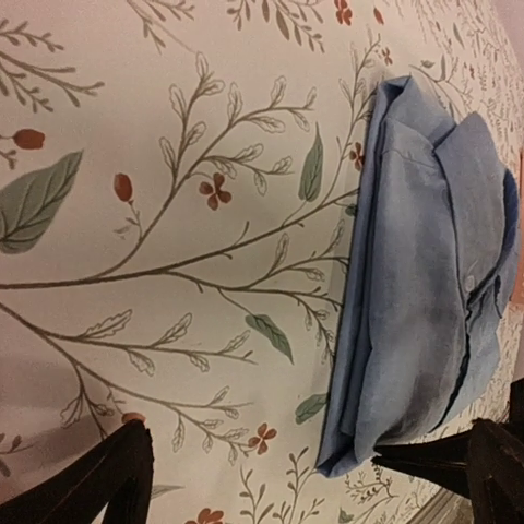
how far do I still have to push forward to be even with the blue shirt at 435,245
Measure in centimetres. 12.7
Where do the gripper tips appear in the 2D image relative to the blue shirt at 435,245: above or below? below
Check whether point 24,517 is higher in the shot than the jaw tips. no
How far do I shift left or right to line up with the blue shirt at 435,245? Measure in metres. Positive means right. 0.072
